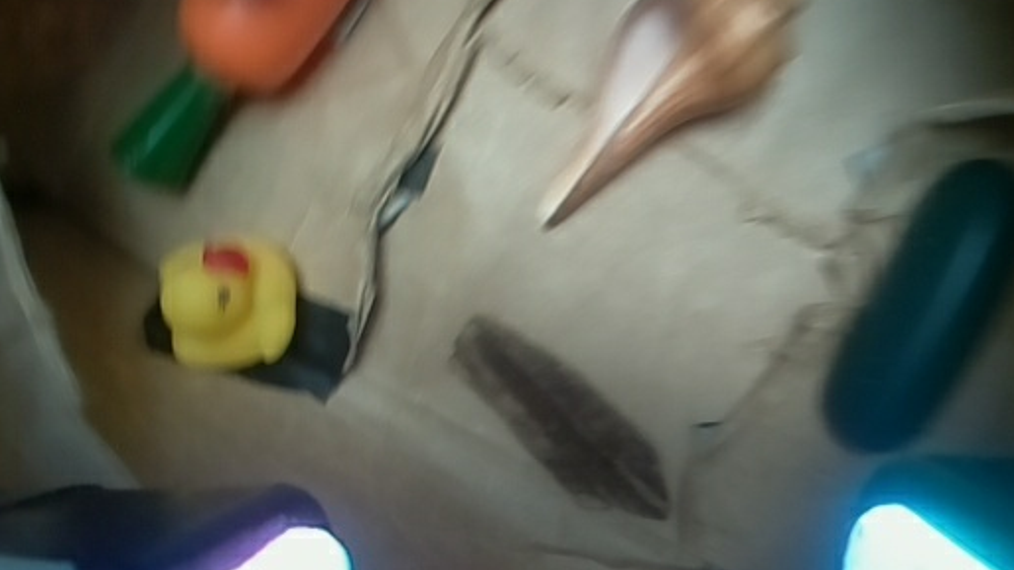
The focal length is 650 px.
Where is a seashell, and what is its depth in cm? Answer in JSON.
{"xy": [687, 68], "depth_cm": 14.0}
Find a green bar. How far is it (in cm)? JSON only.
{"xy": [928, 302], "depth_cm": 14.0}
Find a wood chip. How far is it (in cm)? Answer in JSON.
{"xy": [561, 417], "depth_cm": 16.6}
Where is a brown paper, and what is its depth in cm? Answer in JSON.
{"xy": [717, 286], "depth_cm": 16.4}
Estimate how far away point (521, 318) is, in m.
0.167
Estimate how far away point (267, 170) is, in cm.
16.7
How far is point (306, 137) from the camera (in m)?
0.166
